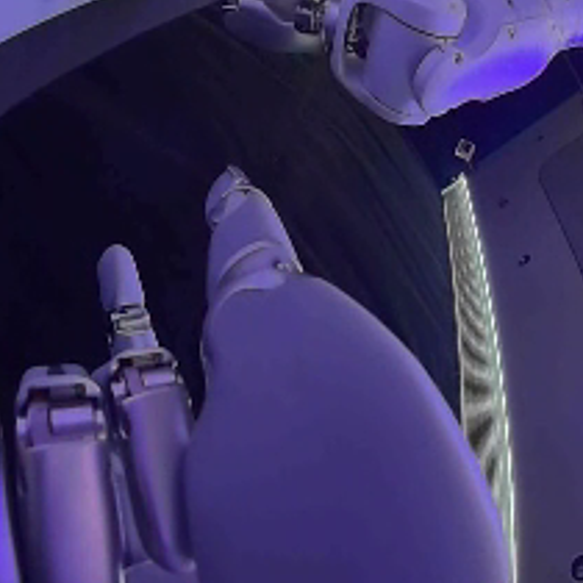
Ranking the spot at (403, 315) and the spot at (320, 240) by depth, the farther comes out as the spot at (403, 315).
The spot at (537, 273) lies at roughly 5.7 ft from the camera.
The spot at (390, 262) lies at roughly 4.9 ft from the camera.
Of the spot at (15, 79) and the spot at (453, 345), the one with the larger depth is the spot at (453, 345).
